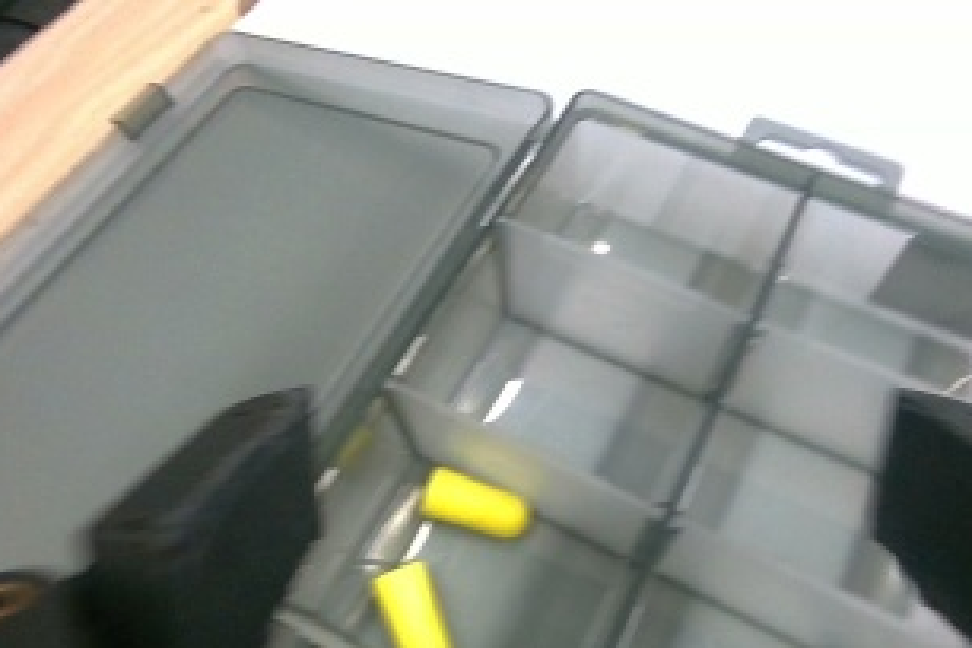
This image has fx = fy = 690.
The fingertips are 8 cm off the table.
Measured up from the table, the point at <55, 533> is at 2 cm.
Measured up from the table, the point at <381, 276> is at 2 cm.
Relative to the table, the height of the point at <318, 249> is 2 cm.
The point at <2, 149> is 0 cm above the table.
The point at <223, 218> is 2 cm above the table.
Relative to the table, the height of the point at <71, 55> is 0 cm.
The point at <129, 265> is 2 cm above the table.
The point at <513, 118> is 4 cm above the table.
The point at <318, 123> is 2 cm above the table.
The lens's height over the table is 18 cm.
